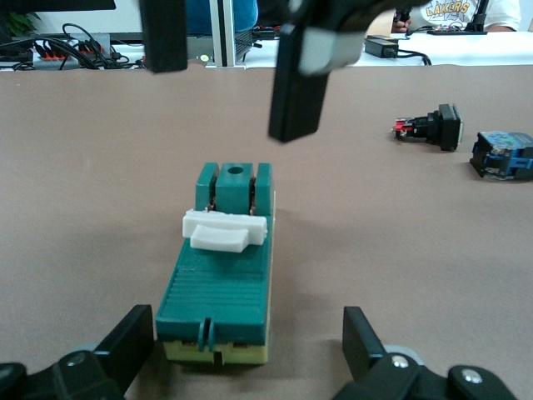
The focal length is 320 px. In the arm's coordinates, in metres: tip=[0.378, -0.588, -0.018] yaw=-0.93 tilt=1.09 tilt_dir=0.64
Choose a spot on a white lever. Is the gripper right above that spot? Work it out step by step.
White lever: pixel (225, 231)
Going straight down, the gripper lands at: (248, 325)
Error right in the picture ≈ -0.008 m
Error up in the picture ≈ 0.008 m
Picture right, in the arm's axes = (cos(yaw), sin(yaw)) = (cos(-0.93), sin(-0.93)) = (0.598, -0.802)
Picture up, in the arm's axes = (-sin(yaw), cos(yaw)) = (0.802, 0.598)
Move = error right × picture right + error up × picture up = -0.008 × (0.598, -0.802) + 0.008 × (0.802, 0.598) = (0.002, 0.011) m
New position = tip + move = (0.378, -0.588) + (0.002, 0.011) = (0.380, -0.577) m
Distance to move = √(0.002² + 0.011²) = 0.011 m
Lined up (within 0.02 m)? 0.011 < 0.02, so yes
